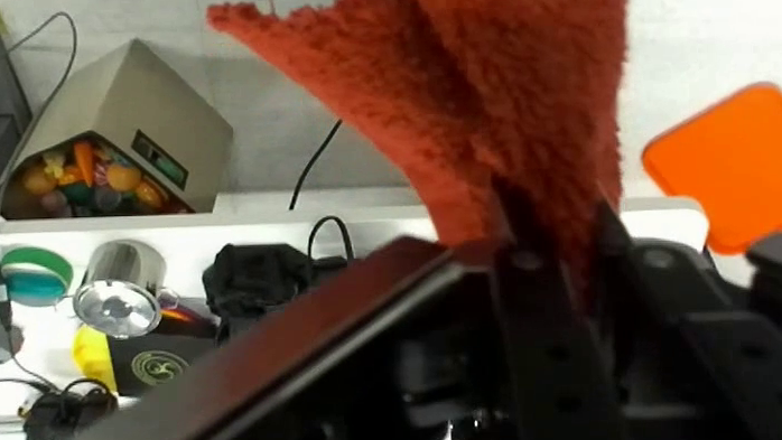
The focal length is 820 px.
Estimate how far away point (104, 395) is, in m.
1.071
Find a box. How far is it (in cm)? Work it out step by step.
Position in the image: (169, 113)
Endpoints: (32, 131), (229, 124)
Size in pixels = sqrt((229 - 32)^2 + (131 - 124)^2) = 197 px
Physical size: about 34.6 cm
Depth = focal length * physical size / size in pixels = 820 * 34.6 / 197 = 144.0 cm
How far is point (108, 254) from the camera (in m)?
0.942
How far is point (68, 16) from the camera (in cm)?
147.7
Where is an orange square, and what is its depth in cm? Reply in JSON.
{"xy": [746, 164], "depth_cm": 157.6}
